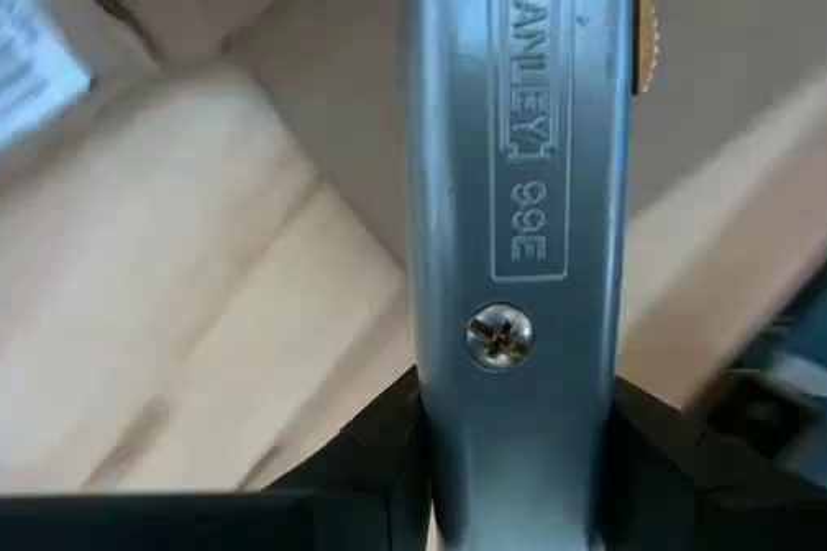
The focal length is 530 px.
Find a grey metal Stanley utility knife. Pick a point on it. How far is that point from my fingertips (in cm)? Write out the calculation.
Where the fingertips would meet: pixel (510, 392), depth ~ 11.0 cm
Grey metal Stanley utility knife: pixel (525, 76), depth ~ 6.8 cm
Ahead = object depth - fingertip depth = 6.8 - 11.0 = -4.2 cm
Right of the fingertips ~ -0.2 cm
Down from the fingertips ~ -4.8 cm
Total distance = sqrt(ahead**2 + right**2 + down**2) = sqrt((-4.2)**2 + (-0.2)**2 + (-4.8)**2) = 6.4 cm
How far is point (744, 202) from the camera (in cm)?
22.3
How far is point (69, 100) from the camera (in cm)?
15.7
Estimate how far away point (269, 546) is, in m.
0.035
